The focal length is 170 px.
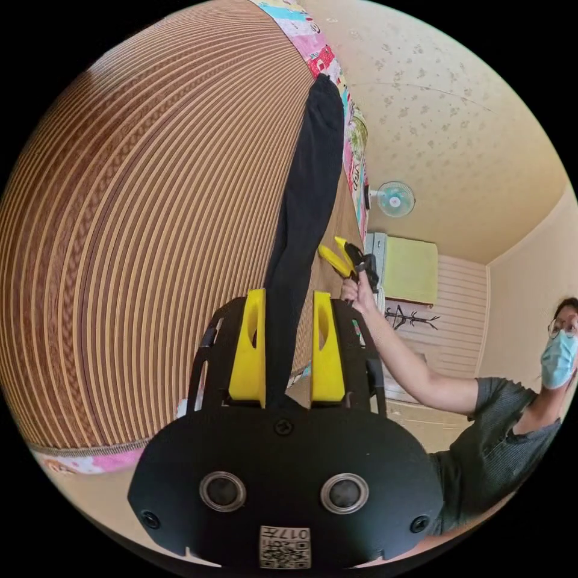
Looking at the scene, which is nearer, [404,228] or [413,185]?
[413,185]

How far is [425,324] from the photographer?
228.2 centimetres

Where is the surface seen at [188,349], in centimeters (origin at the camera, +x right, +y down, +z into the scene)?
(-12.1, 6.3, 16.8)

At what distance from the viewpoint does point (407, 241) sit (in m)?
2.28

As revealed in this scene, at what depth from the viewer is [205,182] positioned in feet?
0.48

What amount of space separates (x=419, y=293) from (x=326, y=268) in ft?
7.96

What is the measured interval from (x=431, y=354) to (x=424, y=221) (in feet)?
7.01

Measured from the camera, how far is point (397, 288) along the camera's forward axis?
2.29 metres

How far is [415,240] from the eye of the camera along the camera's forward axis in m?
2.25

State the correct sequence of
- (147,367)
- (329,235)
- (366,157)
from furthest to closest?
(366,157) > (329,235) > (147,367)

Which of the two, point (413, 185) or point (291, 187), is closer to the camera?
point (291, 187)

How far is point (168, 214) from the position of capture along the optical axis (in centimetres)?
12.3

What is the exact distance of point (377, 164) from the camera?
3.920 feet

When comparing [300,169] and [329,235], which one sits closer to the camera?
[300,169]

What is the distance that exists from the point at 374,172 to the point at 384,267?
137.7 cm

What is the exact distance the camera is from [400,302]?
2.38m

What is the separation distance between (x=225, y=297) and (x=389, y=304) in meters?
2.74

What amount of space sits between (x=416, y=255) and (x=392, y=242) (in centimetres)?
44.5

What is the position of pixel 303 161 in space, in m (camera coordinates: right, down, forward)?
(0.023, -0.295, 0.308)

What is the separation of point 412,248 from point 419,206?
877 millimetres

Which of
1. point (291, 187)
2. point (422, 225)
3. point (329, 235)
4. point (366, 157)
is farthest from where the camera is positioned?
point (422, 225)

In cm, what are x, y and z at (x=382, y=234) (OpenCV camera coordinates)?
(139.0, -93.3, 233.0)

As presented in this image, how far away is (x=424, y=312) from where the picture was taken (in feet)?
7.53
